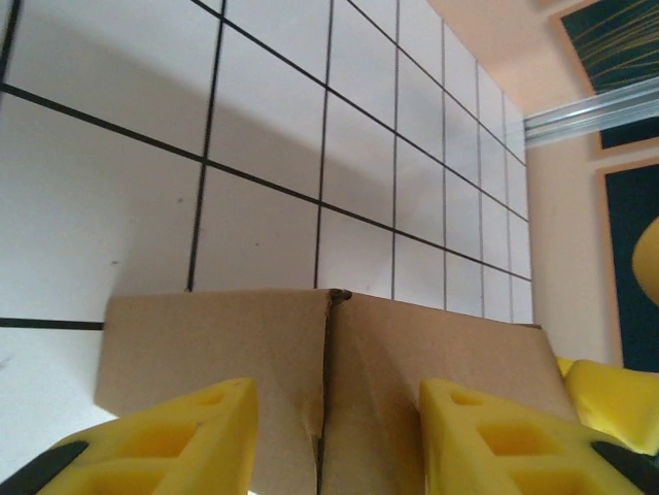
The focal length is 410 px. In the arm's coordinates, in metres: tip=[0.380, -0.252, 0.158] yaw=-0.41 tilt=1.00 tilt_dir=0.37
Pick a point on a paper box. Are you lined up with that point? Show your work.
Paper box: at (227, 351)
Where the gripper would land, going straight down: (333, 398)
Error right in the image: about 0.004 m
Error up in the image: about 0.008 m
Image right, in the arm's axes = (cos(yaw), sin(yaw)) = (cos(-0.41), sin(-0.41)) = (0.917, -0.399)
Image up, in the arm's axes = (-sin(yaw), cos(yaw)) = (0.399, 0.917)
Move = error right * image right + error up * image up = 0.004 * (0.917, -0.399) + 0.008 * (0.399, 0.917) = (0.007, 0.006) m
Goal = tip + move = (0.380, -0.252) + (0.007, 0.006) = (0.387, -0.246) m
Distance to move = sqrt(0.007^2 + 0.006^2) = 0.009 m
Lined up (within 0.02 m)? 0.009 < 0.02, so yes
